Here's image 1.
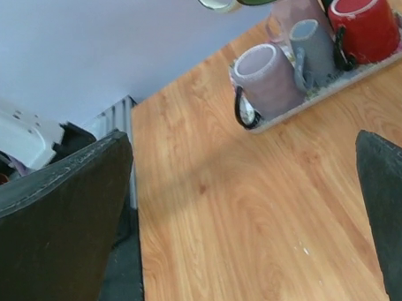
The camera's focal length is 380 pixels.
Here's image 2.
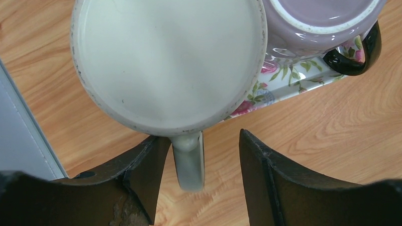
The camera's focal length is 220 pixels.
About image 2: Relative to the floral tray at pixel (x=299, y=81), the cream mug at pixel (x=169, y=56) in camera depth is closer.
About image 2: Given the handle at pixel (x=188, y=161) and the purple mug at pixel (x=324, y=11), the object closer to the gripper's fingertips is the handle.
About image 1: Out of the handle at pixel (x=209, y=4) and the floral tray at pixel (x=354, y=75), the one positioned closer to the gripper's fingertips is the handle.
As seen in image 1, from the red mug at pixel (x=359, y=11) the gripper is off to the left.
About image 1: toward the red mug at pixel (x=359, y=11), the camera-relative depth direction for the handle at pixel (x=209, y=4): farther
